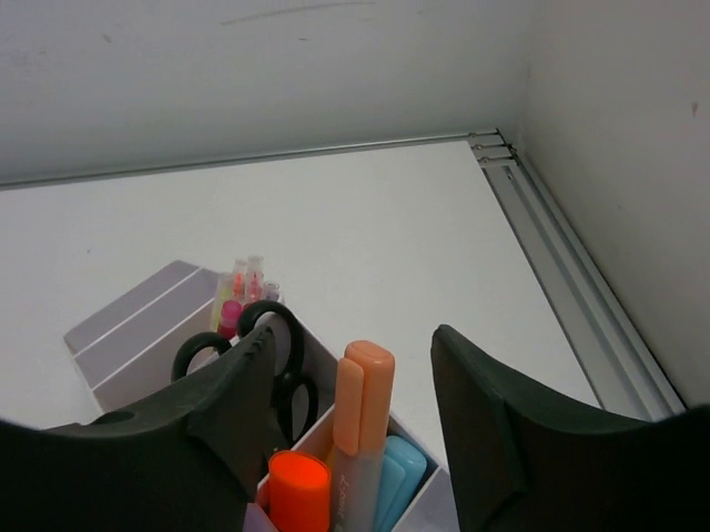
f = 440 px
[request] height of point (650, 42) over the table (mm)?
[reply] About 154 millimetres.
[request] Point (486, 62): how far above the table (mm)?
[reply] About 67 millimetres.
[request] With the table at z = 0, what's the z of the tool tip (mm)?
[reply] About 173 millimetres.
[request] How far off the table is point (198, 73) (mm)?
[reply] About 85 millimetres.
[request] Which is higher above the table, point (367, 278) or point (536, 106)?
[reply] Point (536, 106).
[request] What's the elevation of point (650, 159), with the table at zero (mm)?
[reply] About 83 millimetres.
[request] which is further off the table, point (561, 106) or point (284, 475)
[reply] Point (284, 475).
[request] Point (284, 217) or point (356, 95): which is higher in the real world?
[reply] Point (356, 95).
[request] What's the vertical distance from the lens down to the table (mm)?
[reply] About 298 millimetres.
